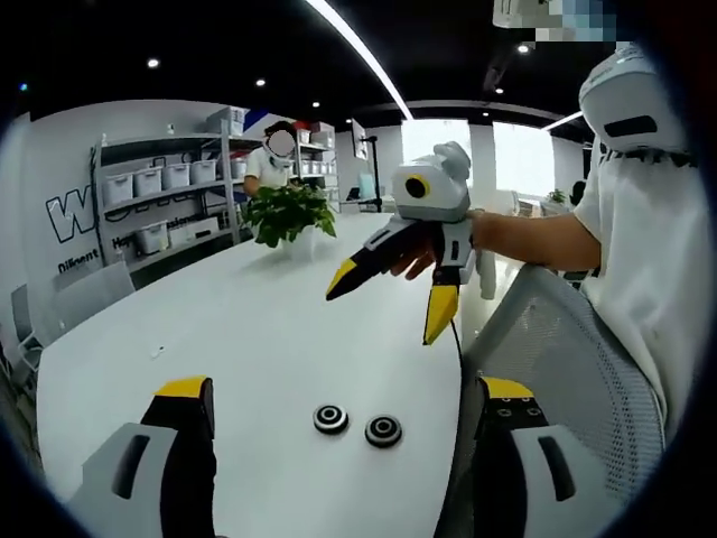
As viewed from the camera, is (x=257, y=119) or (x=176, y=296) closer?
(x=176, y=296)

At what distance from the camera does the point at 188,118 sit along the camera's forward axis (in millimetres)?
1989

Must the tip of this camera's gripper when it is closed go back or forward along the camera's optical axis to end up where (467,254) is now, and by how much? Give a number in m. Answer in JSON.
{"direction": "forward", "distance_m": 0.091}

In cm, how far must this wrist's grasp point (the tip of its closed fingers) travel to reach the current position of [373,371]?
25.6

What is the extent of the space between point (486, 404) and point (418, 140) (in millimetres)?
6174

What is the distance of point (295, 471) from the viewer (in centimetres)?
19.4

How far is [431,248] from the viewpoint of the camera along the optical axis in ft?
0.848

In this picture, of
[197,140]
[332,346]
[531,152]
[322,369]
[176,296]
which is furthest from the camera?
[531,152]

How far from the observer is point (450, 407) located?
0.267 metres

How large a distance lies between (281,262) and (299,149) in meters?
3.482

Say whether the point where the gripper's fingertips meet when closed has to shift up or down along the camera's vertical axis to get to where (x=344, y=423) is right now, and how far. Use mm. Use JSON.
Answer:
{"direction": "down", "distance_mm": 124}

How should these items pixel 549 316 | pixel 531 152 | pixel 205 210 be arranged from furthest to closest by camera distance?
pixel 531 152
pixel 205 210
pixel 549 316

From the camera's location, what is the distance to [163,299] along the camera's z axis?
0.634 meters

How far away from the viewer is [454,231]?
0.221 metres

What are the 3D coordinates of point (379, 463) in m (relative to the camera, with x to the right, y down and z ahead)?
(0.028, 0.213, 0.204)

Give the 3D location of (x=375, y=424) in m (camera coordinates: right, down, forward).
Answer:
(0.026, 0.178, 0.241)

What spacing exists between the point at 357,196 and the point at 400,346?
2.040 metres

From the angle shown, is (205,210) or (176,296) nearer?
(176,296)

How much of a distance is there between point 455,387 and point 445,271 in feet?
0.671

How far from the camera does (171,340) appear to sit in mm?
426

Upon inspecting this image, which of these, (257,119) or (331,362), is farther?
(257,119)

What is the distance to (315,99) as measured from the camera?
379.4 centimetres

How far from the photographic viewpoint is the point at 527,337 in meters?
0.242

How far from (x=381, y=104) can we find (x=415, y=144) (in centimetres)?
133.0

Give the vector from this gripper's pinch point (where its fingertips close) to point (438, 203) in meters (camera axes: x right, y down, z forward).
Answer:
(0.079, -0.128, 0.100)

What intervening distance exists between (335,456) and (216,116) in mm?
3236

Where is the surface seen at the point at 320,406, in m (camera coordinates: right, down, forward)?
(-0.043, 0.171, 0.271)
